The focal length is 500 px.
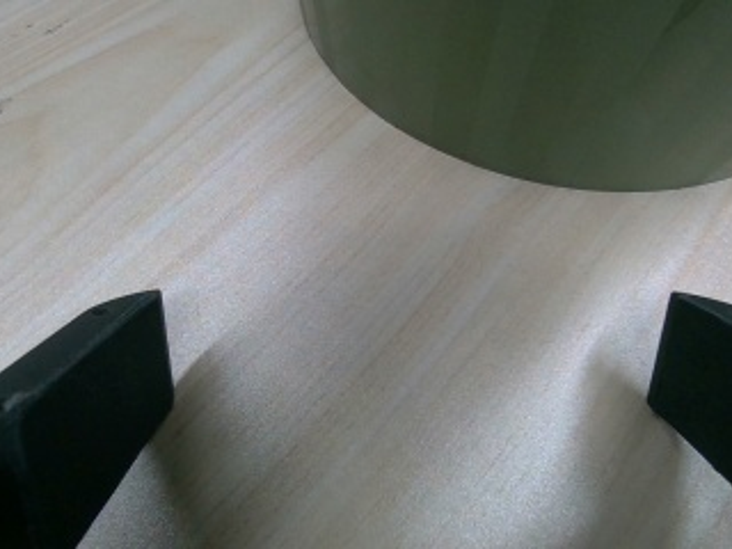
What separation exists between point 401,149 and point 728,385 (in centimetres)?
8.4

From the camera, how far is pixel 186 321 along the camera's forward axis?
0.105 m

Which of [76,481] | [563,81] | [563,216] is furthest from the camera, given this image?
[563,216]

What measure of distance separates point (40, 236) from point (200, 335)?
0.155ft

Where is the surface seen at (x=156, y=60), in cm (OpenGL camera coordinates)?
(-5.9, 6.0, -13.9)

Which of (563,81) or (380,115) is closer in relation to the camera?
(563,81)

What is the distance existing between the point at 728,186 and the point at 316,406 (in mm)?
112

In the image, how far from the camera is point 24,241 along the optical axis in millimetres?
113

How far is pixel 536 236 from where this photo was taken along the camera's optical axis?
114 mm

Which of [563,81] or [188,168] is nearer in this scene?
[563,81]

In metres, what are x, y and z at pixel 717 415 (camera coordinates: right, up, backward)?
(0.054, -0.022, -0.075)

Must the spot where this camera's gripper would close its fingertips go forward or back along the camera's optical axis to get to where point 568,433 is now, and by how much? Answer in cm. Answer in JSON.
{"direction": "back", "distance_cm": 1.9}

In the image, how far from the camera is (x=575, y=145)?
10.7 centimetres

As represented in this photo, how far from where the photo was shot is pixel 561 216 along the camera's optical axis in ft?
0.383

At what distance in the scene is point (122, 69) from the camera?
0.452 feet

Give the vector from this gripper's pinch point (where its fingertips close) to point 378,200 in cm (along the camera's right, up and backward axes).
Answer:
(-0.7, 2.5, -0.5)

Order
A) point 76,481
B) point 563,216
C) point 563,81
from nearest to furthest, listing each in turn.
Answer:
point 76,481, point 563,81, point 563,216

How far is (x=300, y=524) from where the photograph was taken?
0.088 meters

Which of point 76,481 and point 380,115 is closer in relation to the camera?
point 76,481

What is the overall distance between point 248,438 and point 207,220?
5.1 cm

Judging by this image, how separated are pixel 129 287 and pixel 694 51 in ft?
0.384

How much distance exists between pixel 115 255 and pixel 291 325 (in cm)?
4.4

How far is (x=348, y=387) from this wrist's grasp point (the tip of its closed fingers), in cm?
2.5

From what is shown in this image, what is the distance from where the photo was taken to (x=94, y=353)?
63mm

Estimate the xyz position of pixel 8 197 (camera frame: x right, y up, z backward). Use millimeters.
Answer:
(-86, 18, -119)

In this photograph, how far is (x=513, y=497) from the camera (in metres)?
0.090

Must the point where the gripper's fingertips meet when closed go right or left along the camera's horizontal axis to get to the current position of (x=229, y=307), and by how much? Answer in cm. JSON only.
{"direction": "left", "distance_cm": 3.9}
